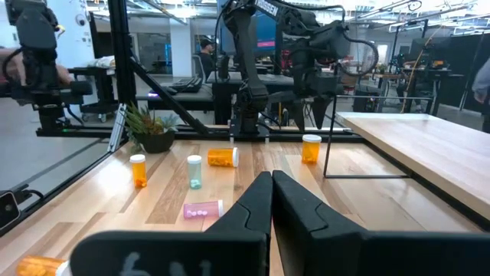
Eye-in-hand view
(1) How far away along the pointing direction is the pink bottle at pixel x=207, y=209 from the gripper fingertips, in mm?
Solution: 263 mm.
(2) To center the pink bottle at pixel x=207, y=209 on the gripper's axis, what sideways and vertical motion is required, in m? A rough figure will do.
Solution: Left 0.08 m / down 0.21 m.
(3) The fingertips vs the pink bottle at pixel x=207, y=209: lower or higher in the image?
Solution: Higher.
